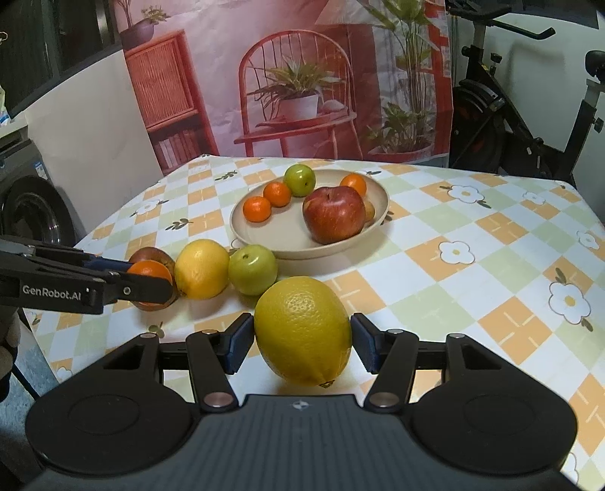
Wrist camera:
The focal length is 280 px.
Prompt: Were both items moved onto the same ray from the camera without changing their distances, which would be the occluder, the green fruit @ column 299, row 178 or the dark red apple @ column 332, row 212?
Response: the dark red apple

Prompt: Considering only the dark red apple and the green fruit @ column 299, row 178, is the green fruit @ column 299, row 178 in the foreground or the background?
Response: the background

